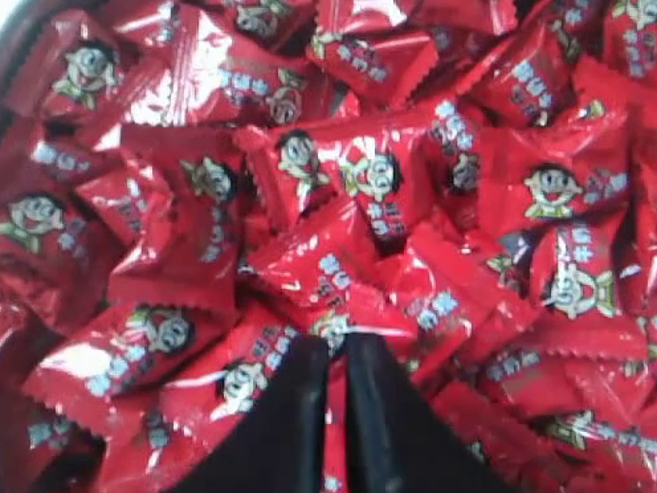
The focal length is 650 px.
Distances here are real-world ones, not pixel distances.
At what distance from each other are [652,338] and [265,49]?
11.8 cm

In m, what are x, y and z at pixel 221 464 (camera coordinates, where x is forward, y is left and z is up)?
(0.076, 0.012, -0.025)

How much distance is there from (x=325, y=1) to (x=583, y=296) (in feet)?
0.304

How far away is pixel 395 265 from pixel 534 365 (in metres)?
0.043

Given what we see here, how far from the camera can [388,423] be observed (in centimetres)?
8.9

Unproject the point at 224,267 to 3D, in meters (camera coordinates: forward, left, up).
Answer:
(0.157, 0.025, -0.005)

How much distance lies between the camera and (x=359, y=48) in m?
0.158

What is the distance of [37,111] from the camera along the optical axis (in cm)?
16.0

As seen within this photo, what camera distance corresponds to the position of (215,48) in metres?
0.161

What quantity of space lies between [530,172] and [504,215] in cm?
1.2

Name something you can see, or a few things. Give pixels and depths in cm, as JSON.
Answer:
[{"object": "red candies", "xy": [371, 168], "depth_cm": 15.2}]

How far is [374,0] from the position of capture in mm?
150

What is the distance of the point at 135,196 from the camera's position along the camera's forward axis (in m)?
0.159

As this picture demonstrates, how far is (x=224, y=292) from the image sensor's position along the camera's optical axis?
0.525ft

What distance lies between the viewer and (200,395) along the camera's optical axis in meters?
0.156
